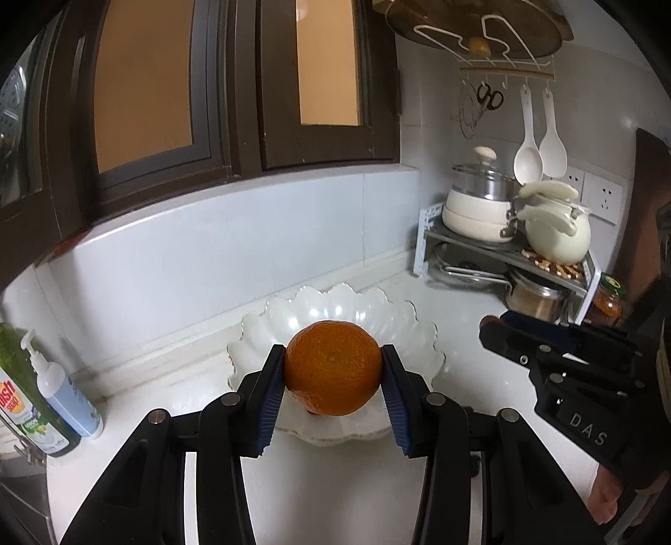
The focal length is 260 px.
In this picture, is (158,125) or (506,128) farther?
(506,128)

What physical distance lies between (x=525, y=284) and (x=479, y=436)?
1.544 feet

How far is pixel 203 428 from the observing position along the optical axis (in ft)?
0.198

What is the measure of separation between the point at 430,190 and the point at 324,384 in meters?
0.626

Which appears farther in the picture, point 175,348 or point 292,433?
point 175,348

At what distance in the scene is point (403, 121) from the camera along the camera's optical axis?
1.716ft

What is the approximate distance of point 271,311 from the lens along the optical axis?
40.5cm

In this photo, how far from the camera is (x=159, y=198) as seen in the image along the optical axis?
32.5 centimetres

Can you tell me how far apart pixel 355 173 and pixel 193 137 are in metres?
0.318

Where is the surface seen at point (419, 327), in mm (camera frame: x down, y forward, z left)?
(64, 362, -128)

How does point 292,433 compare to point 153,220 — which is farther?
point 153,220

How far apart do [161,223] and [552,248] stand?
64.9 centimetres

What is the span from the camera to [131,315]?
301mm

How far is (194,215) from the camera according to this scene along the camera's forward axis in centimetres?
31.3

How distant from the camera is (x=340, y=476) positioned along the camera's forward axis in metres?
0.229

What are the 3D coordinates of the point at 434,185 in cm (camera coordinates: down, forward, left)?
(-25.6, 59.7, -26.4)

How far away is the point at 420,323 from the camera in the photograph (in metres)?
0.362
